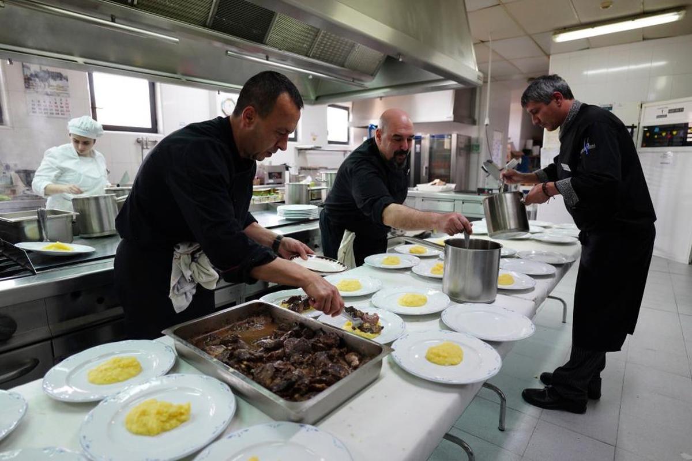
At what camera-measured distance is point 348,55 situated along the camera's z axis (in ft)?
8.28

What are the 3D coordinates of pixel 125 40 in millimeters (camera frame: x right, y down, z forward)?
(-1197, -1035, 2012)

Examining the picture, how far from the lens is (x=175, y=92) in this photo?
15.9 ft

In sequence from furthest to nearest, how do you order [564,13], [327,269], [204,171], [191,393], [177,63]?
[564,13], [177,63], [327,269], [204,171], [191,393]

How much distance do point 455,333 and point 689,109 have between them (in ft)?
18.0

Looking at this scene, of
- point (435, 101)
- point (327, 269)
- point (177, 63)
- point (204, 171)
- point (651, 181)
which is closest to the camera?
point (204, 171)

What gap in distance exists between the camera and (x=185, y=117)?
5020 mm

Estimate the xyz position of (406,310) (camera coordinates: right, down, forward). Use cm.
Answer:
(22, 29, 136)

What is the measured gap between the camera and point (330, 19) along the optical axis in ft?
5.29

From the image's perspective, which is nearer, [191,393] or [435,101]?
[191,393]

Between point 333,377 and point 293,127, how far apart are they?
876 millimetres

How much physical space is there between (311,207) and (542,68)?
567 centimetres

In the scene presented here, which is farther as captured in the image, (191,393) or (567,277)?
(567,277)

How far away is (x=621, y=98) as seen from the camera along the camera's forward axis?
211 inches

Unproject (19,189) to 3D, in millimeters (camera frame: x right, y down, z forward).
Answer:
(-3224, -402, 3664)

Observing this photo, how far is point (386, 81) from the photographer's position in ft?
9.46

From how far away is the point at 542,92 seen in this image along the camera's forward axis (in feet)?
6.46

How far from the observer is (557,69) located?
5.72m

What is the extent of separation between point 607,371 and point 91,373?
2906mm

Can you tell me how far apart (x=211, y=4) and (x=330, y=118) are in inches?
248

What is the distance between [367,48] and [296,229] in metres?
1.37

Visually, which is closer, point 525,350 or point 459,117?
point 525,350

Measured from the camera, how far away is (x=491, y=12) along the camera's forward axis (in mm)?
4227
